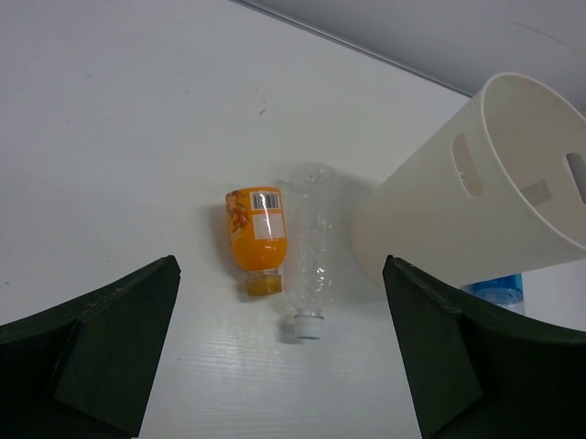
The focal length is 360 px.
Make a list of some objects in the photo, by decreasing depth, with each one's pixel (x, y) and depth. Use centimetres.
1. blue plastic bottle: [506, 292]; 50.3 cm
2. clear plastic bottle: [310, 265]; 44.8 cm
3. orange bottle: [255, 217]; 37.4 cm
4. white plastic bin: [499, 190]; 28.1 cm

